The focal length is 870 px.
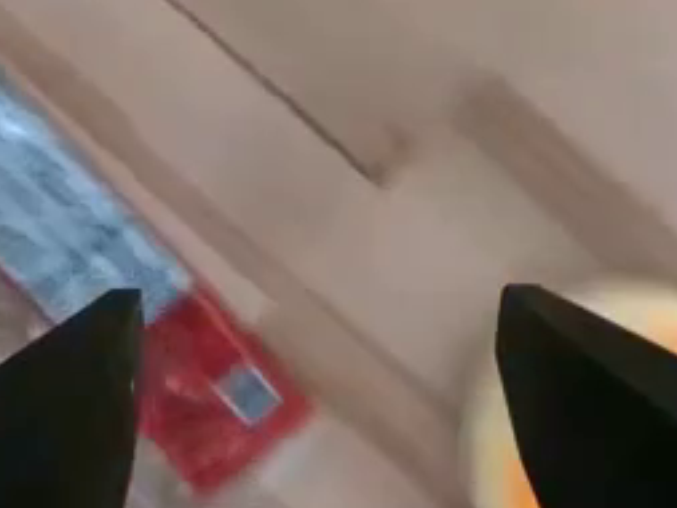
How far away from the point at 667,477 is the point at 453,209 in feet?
0.54

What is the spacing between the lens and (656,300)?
0.23m

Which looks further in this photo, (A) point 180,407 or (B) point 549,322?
(A) point 180,407

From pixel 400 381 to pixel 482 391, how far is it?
2.3cm

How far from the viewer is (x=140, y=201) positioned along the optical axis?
24.3 cm

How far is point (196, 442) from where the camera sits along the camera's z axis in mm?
247

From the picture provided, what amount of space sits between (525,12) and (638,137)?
4.3cm

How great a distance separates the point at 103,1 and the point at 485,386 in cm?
15.0

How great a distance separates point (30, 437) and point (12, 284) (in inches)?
7.17

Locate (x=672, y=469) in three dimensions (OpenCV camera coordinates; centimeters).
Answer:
(2.7, 1.7, 7.5)

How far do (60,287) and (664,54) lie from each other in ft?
0.56

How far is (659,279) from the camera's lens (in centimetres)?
23.7

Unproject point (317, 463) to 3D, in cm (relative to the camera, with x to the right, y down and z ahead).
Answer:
(-0.7, 6.0, 25.6)

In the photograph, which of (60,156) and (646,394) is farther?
(60,156)

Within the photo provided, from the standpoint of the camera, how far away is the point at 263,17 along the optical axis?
0.755 ft

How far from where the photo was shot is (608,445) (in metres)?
0.08

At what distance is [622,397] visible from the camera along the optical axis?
8.1 cm

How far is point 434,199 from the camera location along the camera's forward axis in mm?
238

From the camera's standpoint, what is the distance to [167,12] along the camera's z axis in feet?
0.76

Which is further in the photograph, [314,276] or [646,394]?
[314,276]

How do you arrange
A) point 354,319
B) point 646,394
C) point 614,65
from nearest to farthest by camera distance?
point 646,394, point 614,65, point 354,319

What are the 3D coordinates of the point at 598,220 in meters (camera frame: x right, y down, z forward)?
(0.067, -0.009, 0.235)

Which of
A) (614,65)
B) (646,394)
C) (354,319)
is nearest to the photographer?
(646,394)
